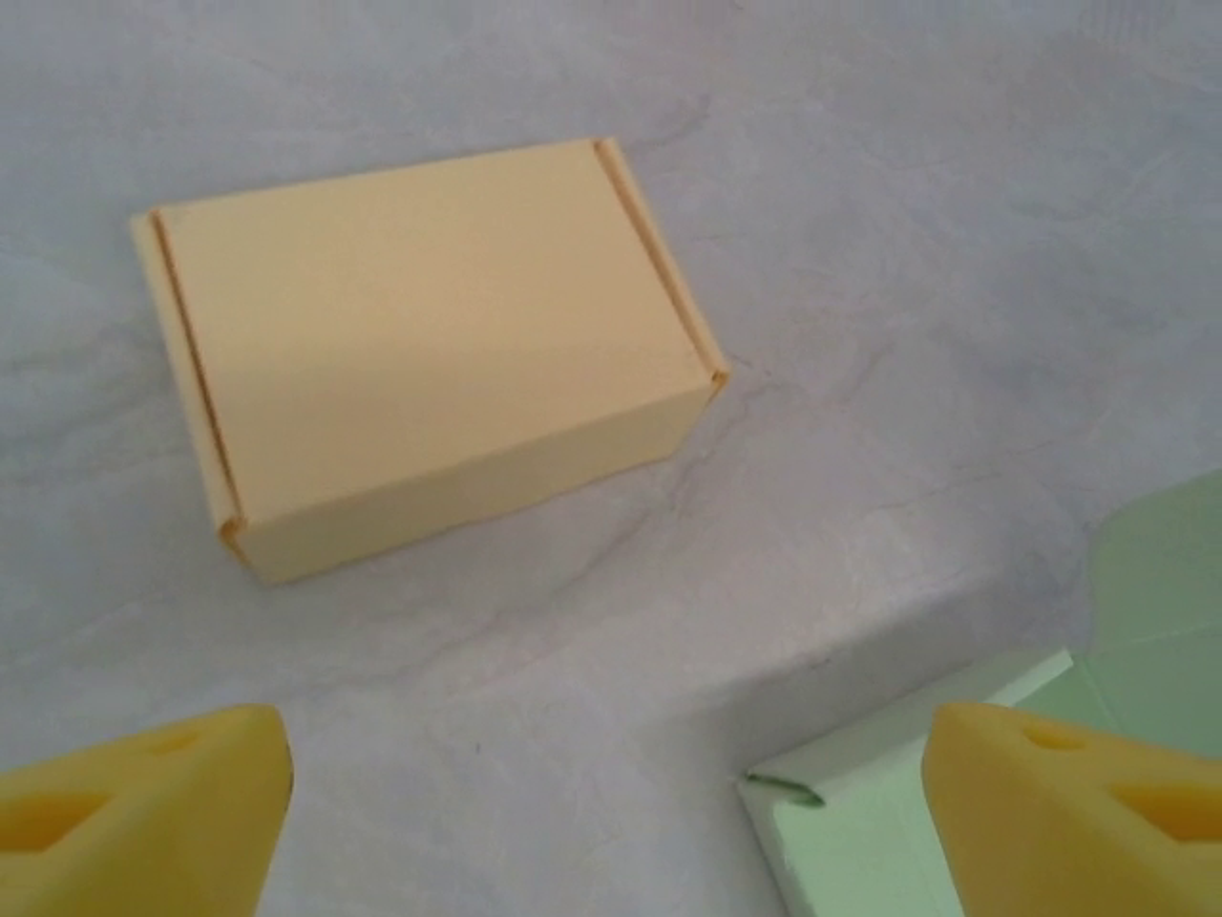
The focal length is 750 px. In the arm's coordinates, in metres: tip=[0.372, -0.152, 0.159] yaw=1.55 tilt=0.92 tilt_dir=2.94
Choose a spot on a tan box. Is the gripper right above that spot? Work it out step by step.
Tan box: pixel (417, 352)
Spot straight below the gripper: (490, 785)
Offset right in the image ≈ -0.032 m
Offset up in the image ≈ 0.112 m
Image right, in the arm's axes = (cos(yaw), sin(yaw)) = (cos(1.55), sin(1.55)) = (0.021, 1.000)
Image up, in the arm's axes = (-sin(yaw), cos(yaw)) = (-1.000, 0.021)
Move = offset right · image right + offset up · image up = -0.032 · (0.021, 1.000) + 0.112 · (-1.000, 0.021) = (-0.113, -0.030) m
New position = tip + move = (0.372, -0.152) + (-0.113, -0.030) = (0.259, -0.182) m
Distance to move = √((-0.113)² + (-0.030)²) = 0.117 m
Lined up (within 0.02 m)? 0.117 ≥ 0.02, so no
